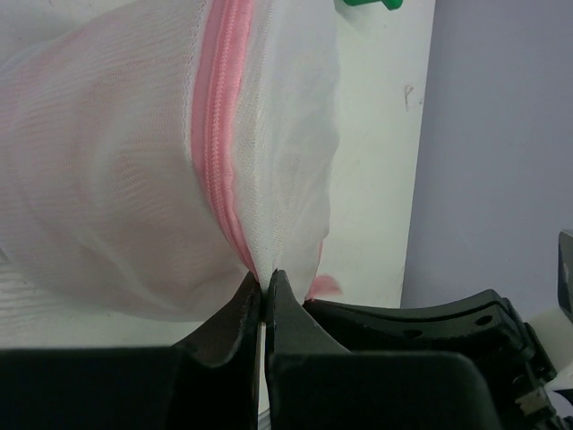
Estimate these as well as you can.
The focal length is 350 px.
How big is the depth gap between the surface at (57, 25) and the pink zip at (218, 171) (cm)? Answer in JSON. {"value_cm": 9.8}
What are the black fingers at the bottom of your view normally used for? Gripping and holding things
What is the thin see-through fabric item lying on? A white surface
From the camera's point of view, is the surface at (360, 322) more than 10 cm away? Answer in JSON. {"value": true}
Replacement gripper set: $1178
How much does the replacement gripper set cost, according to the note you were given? $1178
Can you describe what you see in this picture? Black gripper fingers are at a sheer white fabric item with a pink strip on a white surface, with another black mechanical part on the right and a bit of something green at the top.
